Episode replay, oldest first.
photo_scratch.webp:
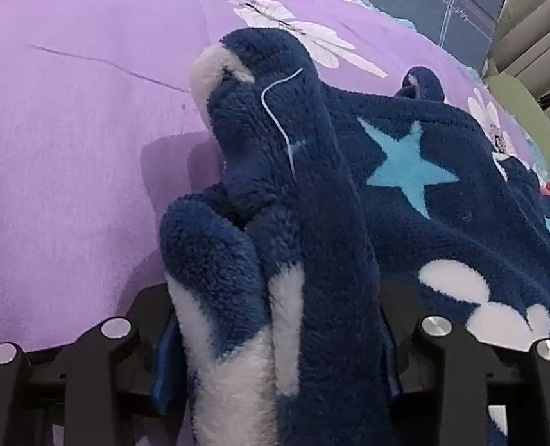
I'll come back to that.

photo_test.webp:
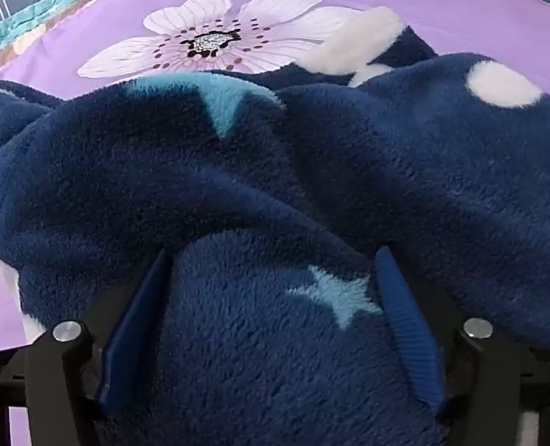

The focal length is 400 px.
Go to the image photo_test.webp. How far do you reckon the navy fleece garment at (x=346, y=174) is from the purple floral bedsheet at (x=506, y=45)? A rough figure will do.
Roughly 20 cm
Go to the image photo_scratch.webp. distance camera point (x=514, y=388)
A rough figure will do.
Roughly 7 cm
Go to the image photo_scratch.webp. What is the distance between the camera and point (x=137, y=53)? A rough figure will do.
Roughly 15 cm
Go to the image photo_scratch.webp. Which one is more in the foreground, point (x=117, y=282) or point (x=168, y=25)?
Point (x=117, y=282)
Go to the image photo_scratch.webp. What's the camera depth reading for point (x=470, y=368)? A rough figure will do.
Roughly 7 cm
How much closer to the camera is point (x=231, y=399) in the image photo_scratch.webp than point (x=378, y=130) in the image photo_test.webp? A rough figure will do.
4 cm
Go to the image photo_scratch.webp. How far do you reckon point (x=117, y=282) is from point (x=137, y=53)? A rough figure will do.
Roughly 10 cm
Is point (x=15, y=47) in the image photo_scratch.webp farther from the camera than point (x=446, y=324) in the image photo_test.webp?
Yes
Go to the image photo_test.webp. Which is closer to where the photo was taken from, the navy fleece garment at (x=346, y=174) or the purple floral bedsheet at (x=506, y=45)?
The navy fleece garment
